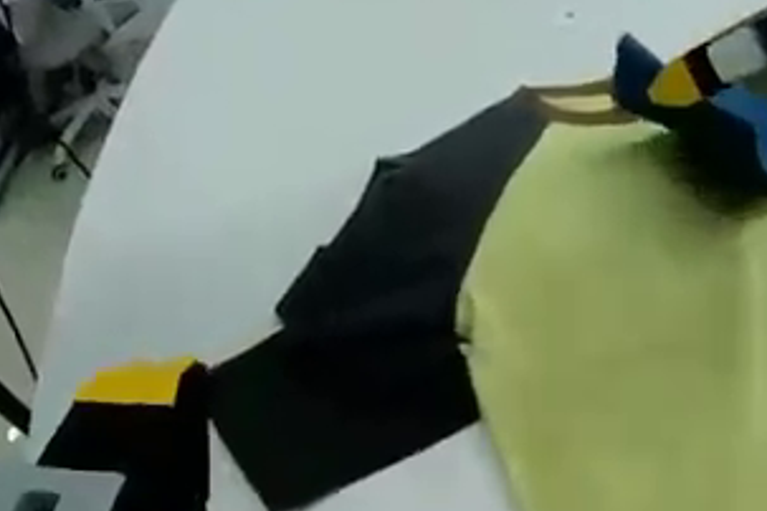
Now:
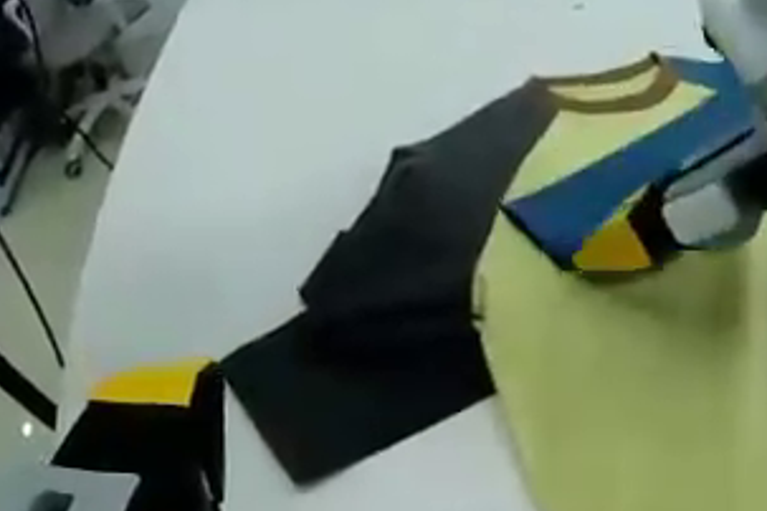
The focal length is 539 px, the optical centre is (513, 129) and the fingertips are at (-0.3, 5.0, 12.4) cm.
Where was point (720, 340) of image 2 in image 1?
[717, 358]
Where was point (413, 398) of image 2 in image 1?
[397, 423]
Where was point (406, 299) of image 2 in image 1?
[389, 319]
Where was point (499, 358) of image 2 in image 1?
[486, 382]
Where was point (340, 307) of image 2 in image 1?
[319, 326]
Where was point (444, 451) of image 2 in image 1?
[429, 478]
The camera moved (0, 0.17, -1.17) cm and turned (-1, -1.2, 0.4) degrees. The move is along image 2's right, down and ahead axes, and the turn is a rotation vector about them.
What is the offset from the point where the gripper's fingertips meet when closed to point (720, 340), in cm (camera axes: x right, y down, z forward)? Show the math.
Same point in image 1: (717, 358)
Lens distortion: too large to triangulate
Depth by eye ≈ 24.7 cm
Right of the camera ≈ 10.6 cm
Down from the camera ≈ 10.9 cm
From the fingertips = (right, down, depth) - fingertips = (10.6, 10.9, 24.7) - (-0.3, 5.0, 12.4) = (10.9, 5.9, 12.3) cm
If I closed now, would that point be between the fingertips? no
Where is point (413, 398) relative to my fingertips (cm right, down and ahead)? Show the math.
Same point in image 1: (397, 423)
Lens distortion: too large to triangulate
Depth by eye ≈ 22.7 cm
Right of the camera ≈ -4.7 cm
Down from the camera ≈ 12.6 cm
From the fingertips = (right, down, depth) - fingertips = (-4.7, 12.6, 22.7) - (-0.3, 5.0, 12.4) = (-4.4, 7.6, 10.3) cm
If I closed now, would that point be between the fingertips? no
